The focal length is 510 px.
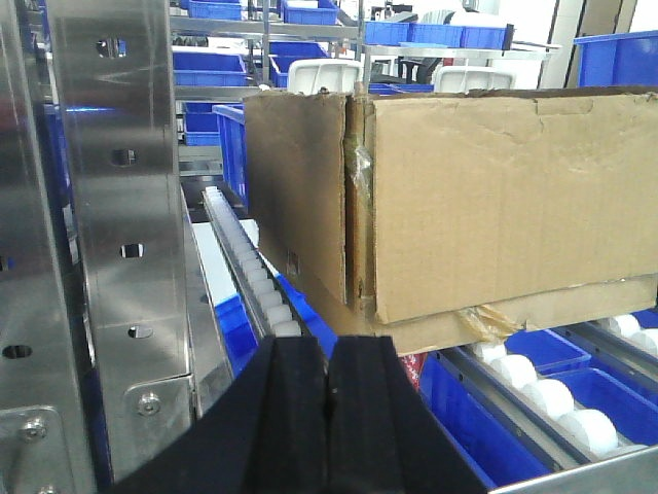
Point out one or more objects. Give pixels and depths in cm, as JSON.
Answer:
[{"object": "tape scrap", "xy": [483, 322], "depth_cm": 38.1}]

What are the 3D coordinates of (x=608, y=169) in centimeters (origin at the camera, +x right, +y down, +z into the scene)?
(22.1, -4.2, 38.7)

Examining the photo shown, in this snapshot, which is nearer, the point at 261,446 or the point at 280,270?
the point at 261,446

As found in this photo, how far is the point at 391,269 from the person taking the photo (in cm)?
34.3

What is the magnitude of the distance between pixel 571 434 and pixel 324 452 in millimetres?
293

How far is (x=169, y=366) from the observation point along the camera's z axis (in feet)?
0.987

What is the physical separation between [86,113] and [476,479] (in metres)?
0.227

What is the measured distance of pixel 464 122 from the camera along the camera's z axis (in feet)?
1.105

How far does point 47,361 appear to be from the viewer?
0.876 ft

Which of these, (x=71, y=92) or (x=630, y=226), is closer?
(x=71, y=92)

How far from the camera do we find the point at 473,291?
370 millimetres

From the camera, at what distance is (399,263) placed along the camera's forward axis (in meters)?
0.344

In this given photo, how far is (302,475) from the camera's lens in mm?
75

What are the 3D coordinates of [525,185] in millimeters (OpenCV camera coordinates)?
(149, -28, 363)

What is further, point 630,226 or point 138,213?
point 630,226

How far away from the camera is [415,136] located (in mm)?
326

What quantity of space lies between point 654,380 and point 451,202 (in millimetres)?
233

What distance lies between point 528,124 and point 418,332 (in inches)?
6.57
